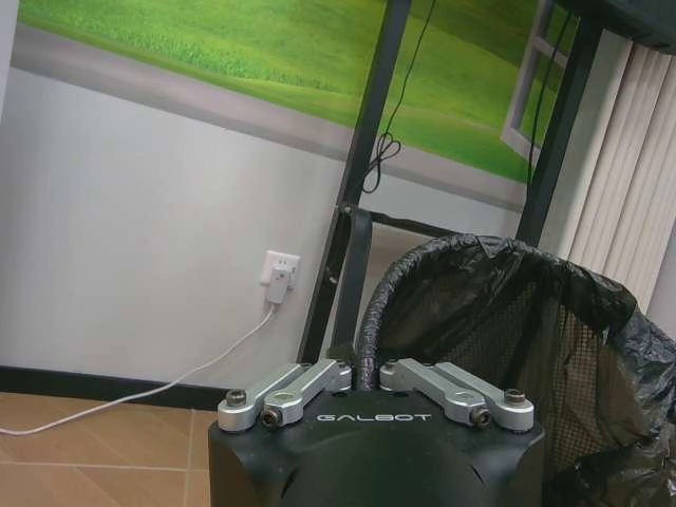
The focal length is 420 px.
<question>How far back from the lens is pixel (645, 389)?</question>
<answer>23.8 centimeters</answer>
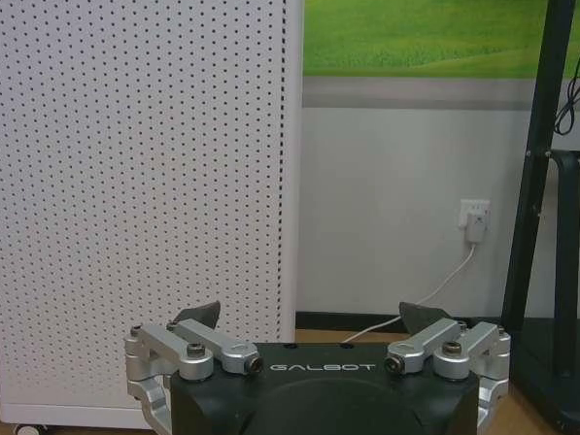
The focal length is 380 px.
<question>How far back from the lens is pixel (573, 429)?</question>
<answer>79.9 centimeters</answer>
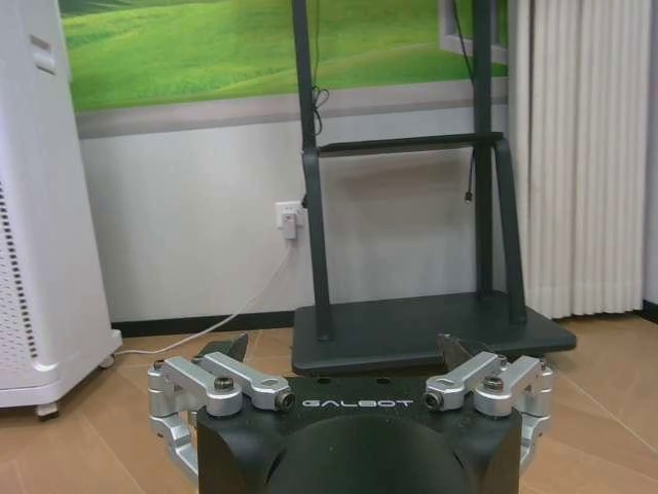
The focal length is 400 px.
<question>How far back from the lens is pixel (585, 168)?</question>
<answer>116.4 centimeters</answer>
